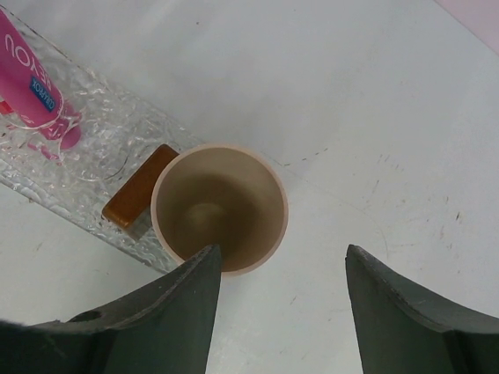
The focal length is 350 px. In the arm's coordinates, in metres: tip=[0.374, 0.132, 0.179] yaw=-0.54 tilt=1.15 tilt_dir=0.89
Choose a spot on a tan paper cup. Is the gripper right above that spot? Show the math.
Tan paper cup: at (217, 194)
Spot straight below the gripper: (255, 264)
Error right in the image ≈ -0.017 m
Error up in the image ≈ 0.063 m
Image right, in the arm's axes = (cos(yaw), sin(yaw)) = (cos(-0.54), sin(-0.54)) = (0.858, -0.514)
Image up, in the arm's axes = (-sin(yaw), cos(yaw)) = (0.514, 0.858)
Move = error right × image right + error up × image up = -0.017 × (0.858, -0.514) + 0.063 × (0.514, 0.858) = (0.018, 0.063) m
New position = tip + move = (0.374, 0.132) + (0.018, 0.063) = (0.392, 0.195) m
Distance to move = √(0.018² + 0.063²) = 0.066 m
Lined up (within 0.02 m)? 0.066 ≥ 0.02, so no
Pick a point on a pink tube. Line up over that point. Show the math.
Pink tube: at (28, 88)
Spot straight below the gripper: (255, 264)
Error right in the image ≈ -0.131 m
Error up in the image ≈ 0.094 m
Image right, in the arm's axes = (cos(yaw), sin(yaw)) = (cos(-0.54), sin(-0.54)) = (0.858, -0.514)
Image up, in the arm's axes = (-sin(yaw), cos(yaw)) = (0.514, 0.858)
Move = error right × image right + error up × image up = -0.131 × (0.858, -0.514) + 0.094 × (0.514, 0.858) = (-0.064, 0.148) m
New position = tip + move = (0.374, 0.132) + (-0.064, 0.148) = (0.310, 0.280) m
Distance to move = √((-0.064)² + 0.148²) = 0.161 m
Lined up before the move (within 0.02 m)? 0.161 ≥ 0.02, so no
